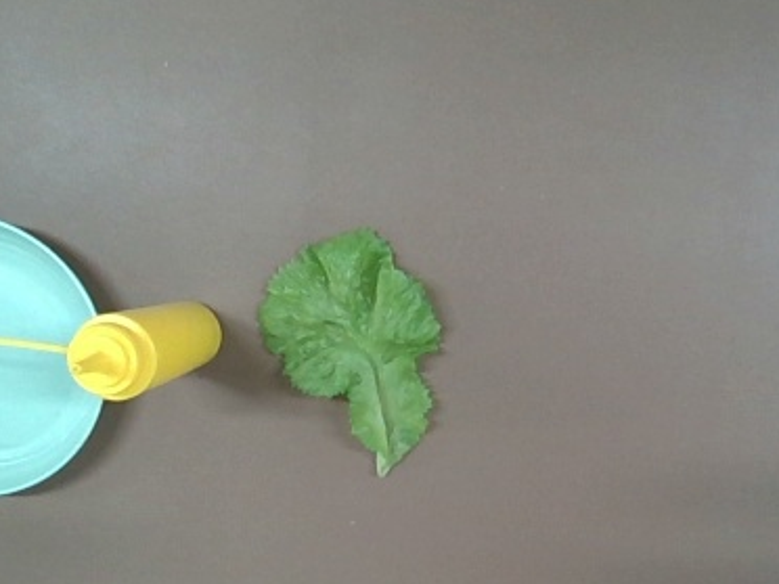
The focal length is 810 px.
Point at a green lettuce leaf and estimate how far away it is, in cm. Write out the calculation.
Location: (348, 323)
Edges: (291, 262), (430, 407)
Size in pixels = sqrt((430 - 291)**2 + (407 - 262)**2) = 201 px
Real size ~ 14.0 cm
Depth = focal length * real size / size in pixels = 810 * 14.0 / 201 = 56.4 cm
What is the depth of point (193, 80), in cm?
54.8
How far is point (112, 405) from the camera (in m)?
0.59
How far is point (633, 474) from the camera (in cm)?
58.8
